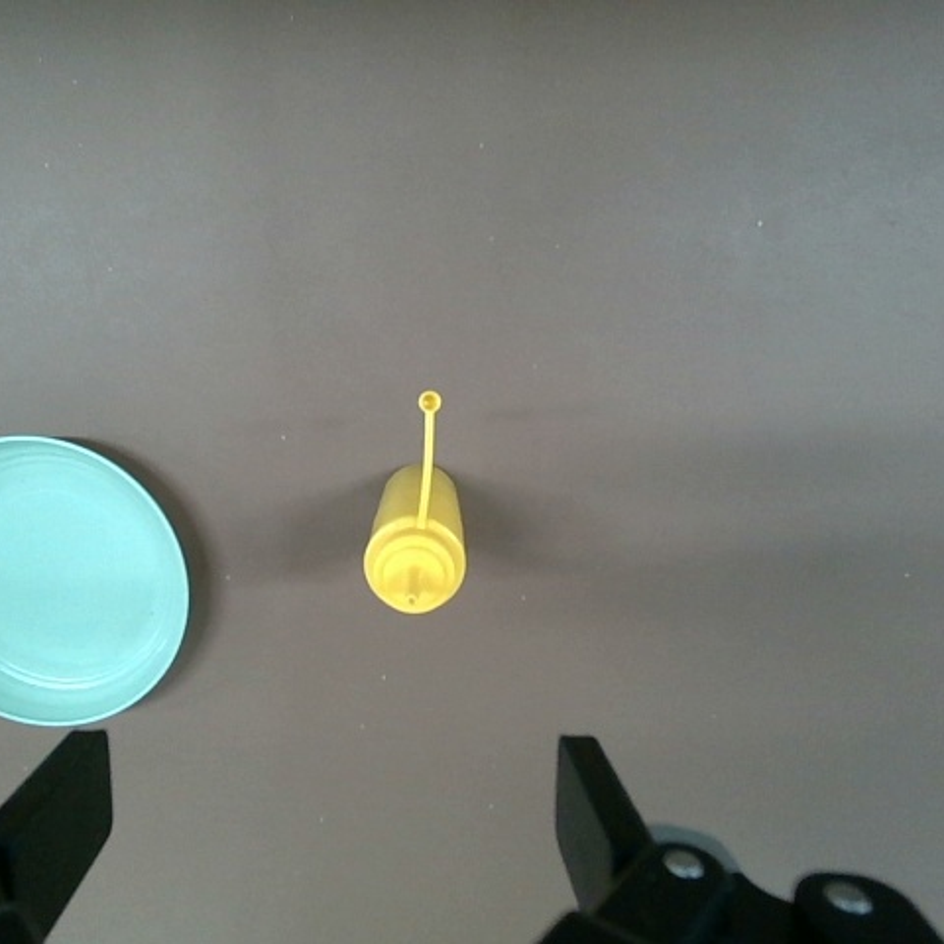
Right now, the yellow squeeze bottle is 19 centimeters from the gripper tips.
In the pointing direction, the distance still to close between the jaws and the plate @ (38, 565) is 35 centimeters.
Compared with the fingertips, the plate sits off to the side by 22 centimeters left.
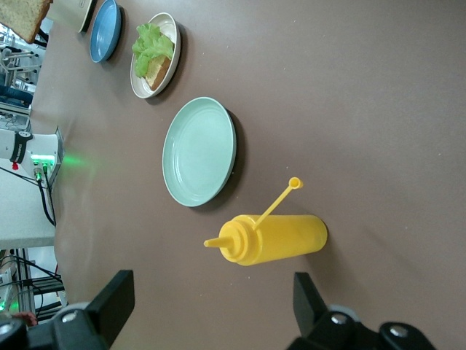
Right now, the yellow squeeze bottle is 9 centimeters from the gripper tips.
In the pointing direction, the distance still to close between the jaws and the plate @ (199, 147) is 38 centimeters.
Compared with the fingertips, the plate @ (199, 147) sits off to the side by 5 centimeters left.
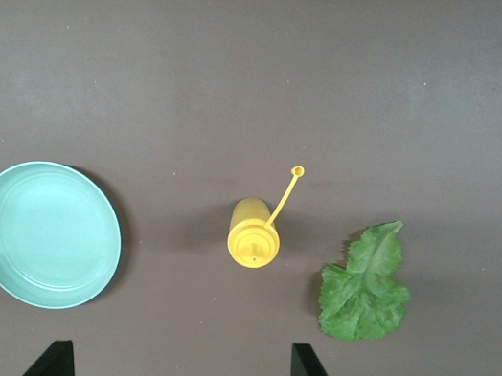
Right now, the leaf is 38 centimeters from the gripper tips.
